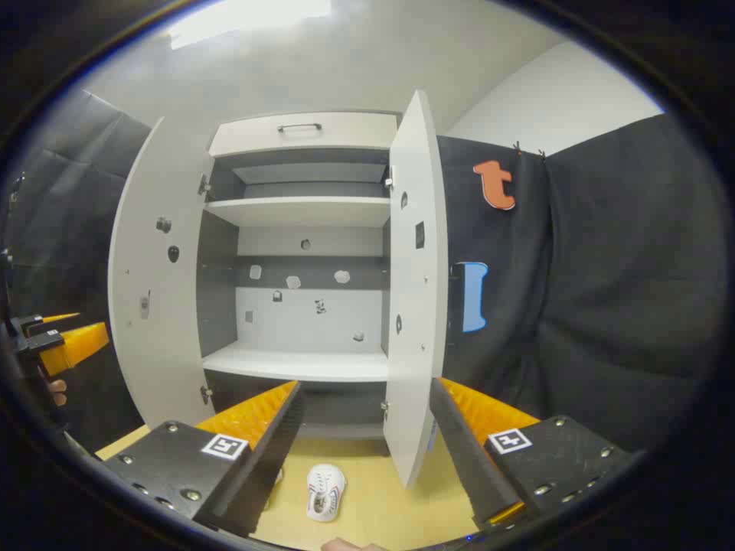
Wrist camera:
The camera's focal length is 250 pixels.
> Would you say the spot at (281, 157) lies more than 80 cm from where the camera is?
Nope
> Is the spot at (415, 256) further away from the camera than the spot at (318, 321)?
Nope
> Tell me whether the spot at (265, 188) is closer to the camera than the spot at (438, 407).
Nope
